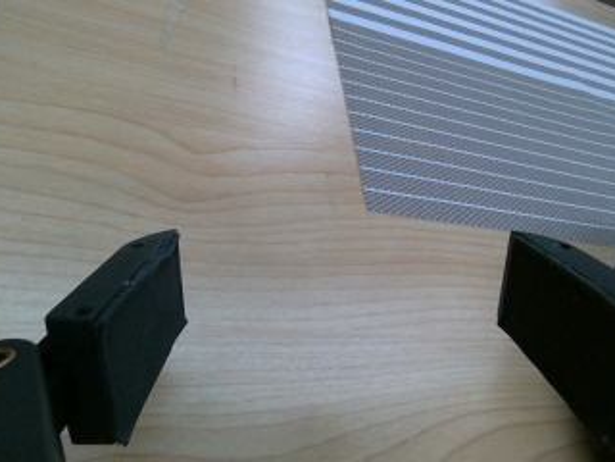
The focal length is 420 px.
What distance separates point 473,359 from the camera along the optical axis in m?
0.16

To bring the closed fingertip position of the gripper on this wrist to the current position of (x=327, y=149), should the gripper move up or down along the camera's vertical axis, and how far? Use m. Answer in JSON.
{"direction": "up", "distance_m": 0.046}

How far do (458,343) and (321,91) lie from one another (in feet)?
0.46

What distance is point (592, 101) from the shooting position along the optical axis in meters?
0.33

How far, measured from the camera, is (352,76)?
0.776 feet

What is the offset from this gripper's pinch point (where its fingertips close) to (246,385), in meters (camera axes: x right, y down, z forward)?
(-0.028, 0.040, 0.014)

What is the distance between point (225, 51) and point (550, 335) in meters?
0.19

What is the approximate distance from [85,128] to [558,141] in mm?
277

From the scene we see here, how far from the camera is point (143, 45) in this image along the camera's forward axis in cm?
19.4

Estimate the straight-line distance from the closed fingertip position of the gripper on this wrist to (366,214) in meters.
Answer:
0.07

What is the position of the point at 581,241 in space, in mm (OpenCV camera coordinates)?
(147, 6, 223)

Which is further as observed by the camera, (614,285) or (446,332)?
(446,332)

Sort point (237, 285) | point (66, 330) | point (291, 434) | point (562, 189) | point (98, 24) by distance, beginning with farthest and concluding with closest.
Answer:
point (562, 189) > point (98, 24) > point (237, 285) > point (291, 434) > point (66, 330)

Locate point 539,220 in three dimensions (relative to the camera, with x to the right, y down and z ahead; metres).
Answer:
(0.123, -0.006, 0.221)

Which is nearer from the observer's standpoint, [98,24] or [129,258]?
[129,258]

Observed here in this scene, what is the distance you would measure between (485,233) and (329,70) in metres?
0.12

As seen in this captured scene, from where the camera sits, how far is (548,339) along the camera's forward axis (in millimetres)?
84

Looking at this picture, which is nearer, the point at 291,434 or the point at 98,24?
the point at 291,434

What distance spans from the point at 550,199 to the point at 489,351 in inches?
4.63

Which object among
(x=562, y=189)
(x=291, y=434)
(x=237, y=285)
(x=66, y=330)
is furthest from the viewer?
(x=562, y=189)

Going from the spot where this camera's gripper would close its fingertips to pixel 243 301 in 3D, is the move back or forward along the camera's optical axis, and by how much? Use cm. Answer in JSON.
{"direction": "forward", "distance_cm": 2.9}

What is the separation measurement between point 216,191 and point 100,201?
4.1cm

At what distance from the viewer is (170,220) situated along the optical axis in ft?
0.49

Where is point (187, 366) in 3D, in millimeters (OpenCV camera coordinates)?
(-36, 41, 125)

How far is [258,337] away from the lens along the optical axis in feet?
0.45

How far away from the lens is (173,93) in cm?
18.4

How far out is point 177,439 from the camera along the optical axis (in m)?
0.11
